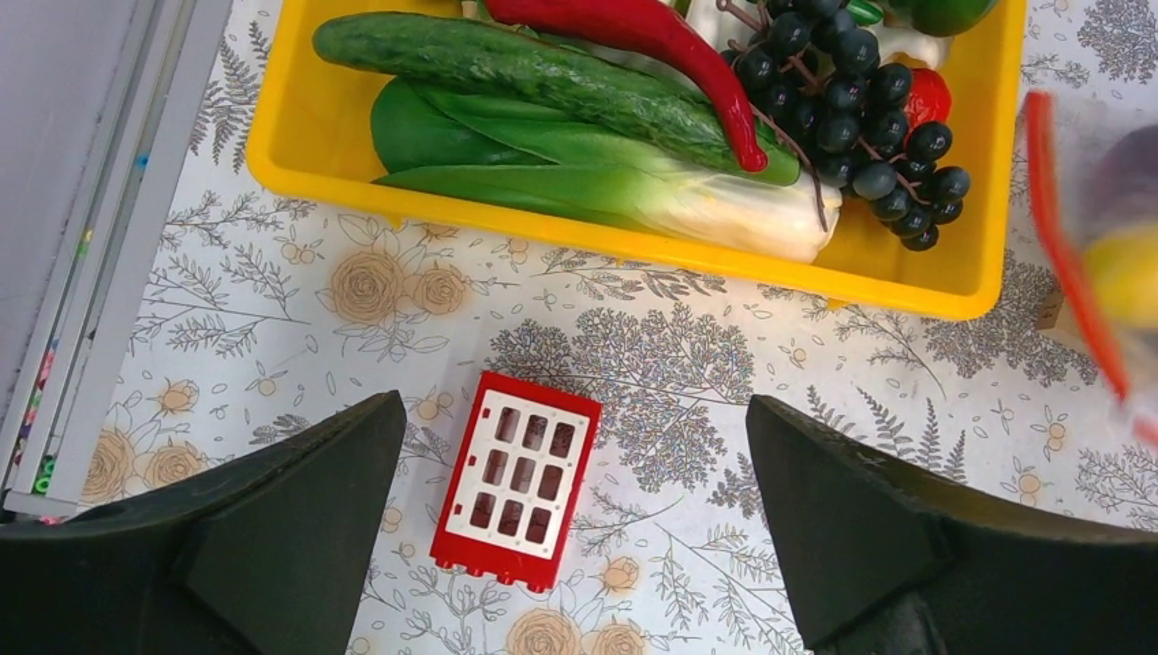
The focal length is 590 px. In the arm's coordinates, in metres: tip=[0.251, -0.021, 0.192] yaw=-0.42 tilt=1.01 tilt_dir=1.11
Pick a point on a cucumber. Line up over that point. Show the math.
Cucumber: pixel (456, 53)
Spot straight below the gripper: (557, 409)
Offset right in the image: about -0.046 m
Offset up in the image: about 0.150 m
Image right, in the arm's axes = (cos(yaw), sin(yaw)) = (cos(-0.42), sin(-0.42)) = (0.913, -0.408)
Image up, in the arm's axes = (-sin(yaw), cos(yaw)) = (0.408, 0.913)
Move = offset right * image right + offset up * image up = -0.046 * (0.913, -0.408) + 0.150 * (0.408, 0.913) = (0.019, 0.156) m
Target = tip + move = (0.251, -0.021) + (0.019, 0.156) = (0.270, 0.135) m
Length of the move = sqrt(0.019^2 + 0.156^2) = 0.157 m
Lined up already (within 0.02 m)? 0.157 >= 0.02, so no
